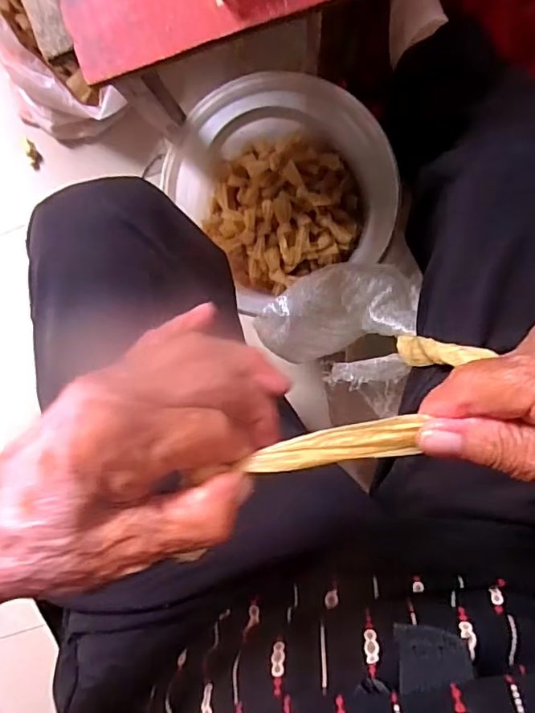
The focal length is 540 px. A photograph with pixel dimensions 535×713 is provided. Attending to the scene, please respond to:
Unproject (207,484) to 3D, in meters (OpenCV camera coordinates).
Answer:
(-0.021, 0.045, 0.191)

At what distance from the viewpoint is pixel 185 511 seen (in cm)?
18.5

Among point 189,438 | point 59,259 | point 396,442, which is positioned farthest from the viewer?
point 59,259

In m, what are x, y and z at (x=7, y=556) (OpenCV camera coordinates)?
(-0.083, 0.064, 0.174)

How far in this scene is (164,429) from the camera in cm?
18.0

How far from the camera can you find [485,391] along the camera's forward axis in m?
0.187

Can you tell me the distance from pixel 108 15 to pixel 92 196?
108 millimetres

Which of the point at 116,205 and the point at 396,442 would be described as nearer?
the point at 396,442

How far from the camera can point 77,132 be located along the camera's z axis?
2.436ft

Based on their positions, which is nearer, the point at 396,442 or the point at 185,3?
the point at 396,442

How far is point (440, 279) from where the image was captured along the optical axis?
0.383 metres

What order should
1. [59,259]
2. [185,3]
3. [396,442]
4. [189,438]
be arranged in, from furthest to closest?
[59,259] > [185,3] > [396,442] > [189,438]

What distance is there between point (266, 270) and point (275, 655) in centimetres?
48.4

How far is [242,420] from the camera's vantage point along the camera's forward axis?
0.207 meters

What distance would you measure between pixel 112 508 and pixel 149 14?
282mm

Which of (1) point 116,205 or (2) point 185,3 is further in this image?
(1) point 116,205

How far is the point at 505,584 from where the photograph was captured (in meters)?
0.309

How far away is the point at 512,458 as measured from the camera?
191mm

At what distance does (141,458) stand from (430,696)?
161 mm

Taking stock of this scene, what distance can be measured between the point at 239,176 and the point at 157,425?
0.563 m

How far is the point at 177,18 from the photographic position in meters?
0.312

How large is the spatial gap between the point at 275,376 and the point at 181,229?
214mm

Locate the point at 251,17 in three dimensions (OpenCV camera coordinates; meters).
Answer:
(-0.009, -0.195, 0.311)
